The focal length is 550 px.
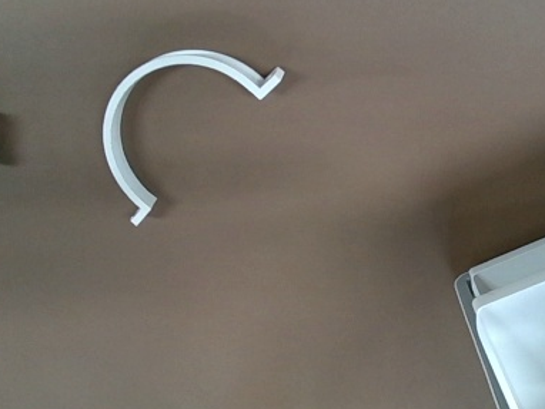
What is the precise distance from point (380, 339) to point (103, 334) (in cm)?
30.2

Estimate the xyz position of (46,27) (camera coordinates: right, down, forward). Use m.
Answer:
(-0.184, -0.145, 0.479)

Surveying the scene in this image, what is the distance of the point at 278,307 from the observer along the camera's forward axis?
1.917ft

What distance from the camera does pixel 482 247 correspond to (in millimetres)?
535

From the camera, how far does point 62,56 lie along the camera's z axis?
488 mm

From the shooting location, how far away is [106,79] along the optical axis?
49.4 cm

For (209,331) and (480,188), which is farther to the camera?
(209,331)

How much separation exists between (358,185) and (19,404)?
481 mm

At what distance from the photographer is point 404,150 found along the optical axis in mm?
498

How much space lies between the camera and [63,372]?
64.5 centimetres

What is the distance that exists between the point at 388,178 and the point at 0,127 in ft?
1.159

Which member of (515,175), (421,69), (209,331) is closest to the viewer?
(421,69)

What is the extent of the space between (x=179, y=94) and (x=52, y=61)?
0.354 ft

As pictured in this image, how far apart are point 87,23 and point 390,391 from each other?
0.489 m

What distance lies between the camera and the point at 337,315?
0.584 metres

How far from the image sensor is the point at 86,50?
484 mm

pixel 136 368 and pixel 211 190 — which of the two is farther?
pixel 136 368

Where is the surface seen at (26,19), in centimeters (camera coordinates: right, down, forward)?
(-19.9, -15.1, 47.7)

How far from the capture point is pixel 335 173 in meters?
0.513

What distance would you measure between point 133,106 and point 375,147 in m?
0.218

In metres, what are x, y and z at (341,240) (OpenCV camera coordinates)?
(0.069, 0.036, 0.543)

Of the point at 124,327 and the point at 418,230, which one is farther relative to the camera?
the point at 124,327

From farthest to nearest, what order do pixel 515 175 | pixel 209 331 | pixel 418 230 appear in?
pixel 209 331
pixel 418 230
pixel 515 175
